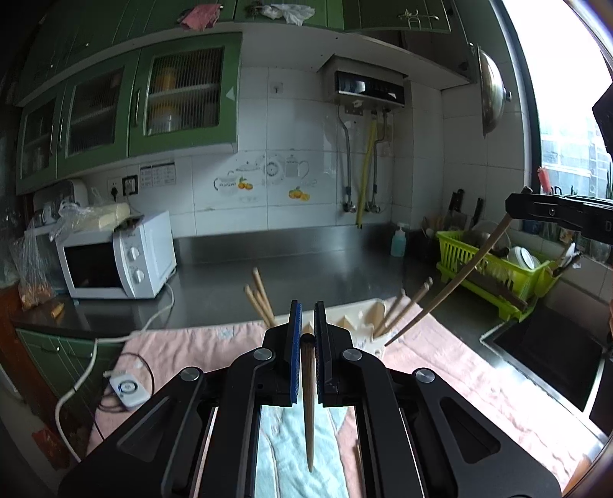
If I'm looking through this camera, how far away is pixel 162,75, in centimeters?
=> Looks like 52.3 centimeters.
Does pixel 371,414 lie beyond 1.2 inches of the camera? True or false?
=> true
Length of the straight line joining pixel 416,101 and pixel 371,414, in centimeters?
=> Roughly 125.7 centimeters.
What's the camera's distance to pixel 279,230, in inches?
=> 42.2 inches, roughly.
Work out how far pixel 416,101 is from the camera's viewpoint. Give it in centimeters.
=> Approximately 91.0 centimeters.
